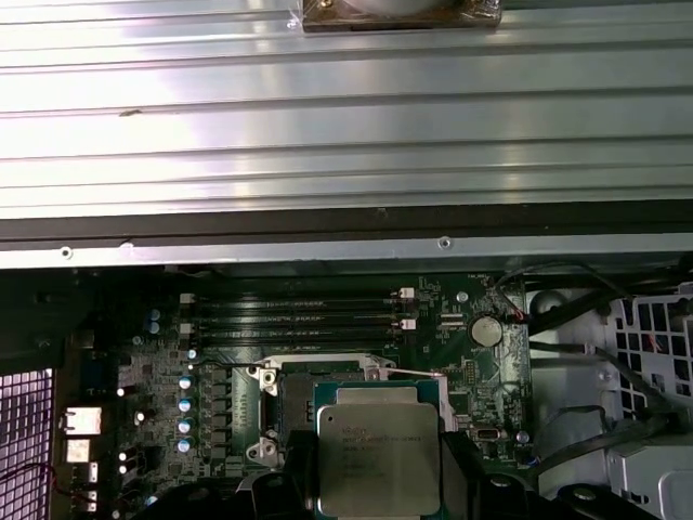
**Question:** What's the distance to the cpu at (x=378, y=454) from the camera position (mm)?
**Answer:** Depth: 140 millimetres.

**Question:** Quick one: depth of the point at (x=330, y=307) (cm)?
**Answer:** Roughly 29.8 centimetres from the viewpoint.

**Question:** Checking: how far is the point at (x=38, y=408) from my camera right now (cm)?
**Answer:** Approximately 25.3 centimetres.

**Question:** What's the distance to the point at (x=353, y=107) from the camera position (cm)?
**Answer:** Approximately 33.7 centimetres.

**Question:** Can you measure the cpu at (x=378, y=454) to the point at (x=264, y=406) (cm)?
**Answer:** 16.9 centimetres

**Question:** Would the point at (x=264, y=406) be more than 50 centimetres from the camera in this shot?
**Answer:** No

